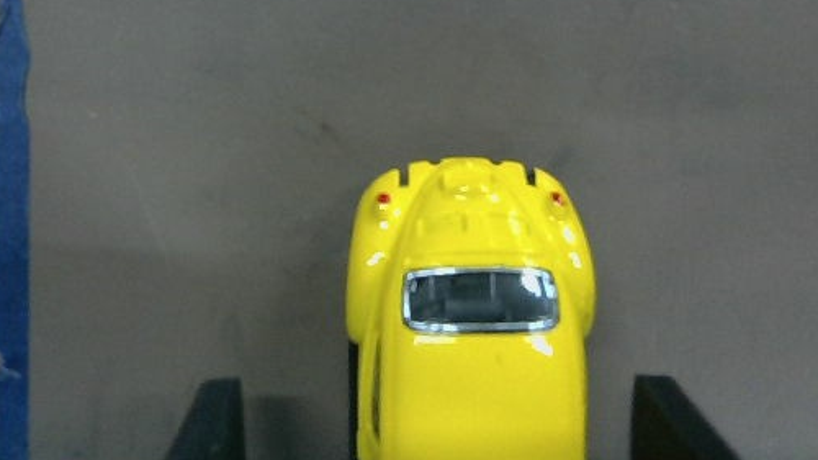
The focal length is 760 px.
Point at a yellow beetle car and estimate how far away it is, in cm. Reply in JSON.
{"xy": [470, 287], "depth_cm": 12.5}
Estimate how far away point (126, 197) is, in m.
0.160
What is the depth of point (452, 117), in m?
0.158
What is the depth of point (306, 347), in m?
0.163
